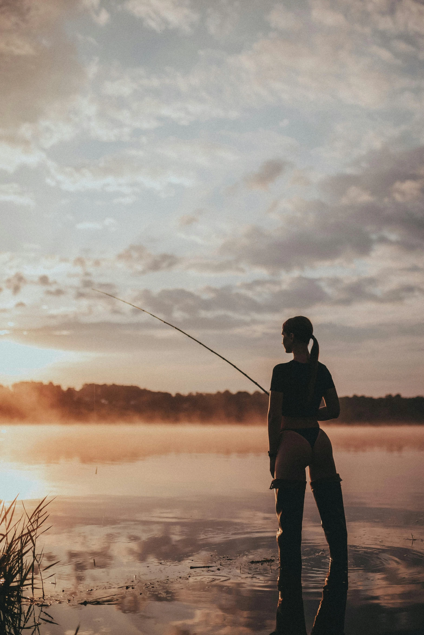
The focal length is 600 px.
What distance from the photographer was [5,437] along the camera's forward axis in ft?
153

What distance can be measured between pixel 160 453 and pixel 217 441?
15.4 m

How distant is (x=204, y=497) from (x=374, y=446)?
926 inches

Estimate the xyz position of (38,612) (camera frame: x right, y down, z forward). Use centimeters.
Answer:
(-124, 211, 426)

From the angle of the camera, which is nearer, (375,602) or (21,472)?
(375,602)

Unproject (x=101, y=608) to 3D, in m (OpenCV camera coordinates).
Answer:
(-0.80, 2.11, 4.32)

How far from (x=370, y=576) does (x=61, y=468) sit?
13.5 metres

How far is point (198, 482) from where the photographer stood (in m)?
13.8

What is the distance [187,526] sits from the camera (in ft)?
26.9

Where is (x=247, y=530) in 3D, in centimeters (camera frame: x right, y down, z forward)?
(47, 280, 784)

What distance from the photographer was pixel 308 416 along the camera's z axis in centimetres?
482

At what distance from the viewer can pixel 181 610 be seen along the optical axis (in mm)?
4273

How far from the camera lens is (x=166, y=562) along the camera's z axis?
5.93 meters

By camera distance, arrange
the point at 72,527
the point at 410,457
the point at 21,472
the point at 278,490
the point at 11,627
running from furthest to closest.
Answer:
the point at 410,457 → the point at 21,472 → the point at 72,527 → the point at 278,490 → the point at 11,627

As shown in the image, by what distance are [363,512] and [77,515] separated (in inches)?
175

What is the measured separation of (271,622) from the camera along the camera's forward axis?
4074mm

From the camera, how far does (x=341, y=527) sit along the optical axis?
4938 millimetres

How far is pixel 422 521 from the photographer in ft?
28.1

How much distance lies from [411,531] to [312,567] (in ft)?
8.86

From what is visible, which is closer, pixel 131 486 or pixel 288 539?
pixel 288 539

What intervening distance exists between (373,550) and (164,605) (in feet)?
9.66

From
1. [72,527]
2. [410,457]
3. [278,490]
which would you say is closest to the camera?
[278,490]
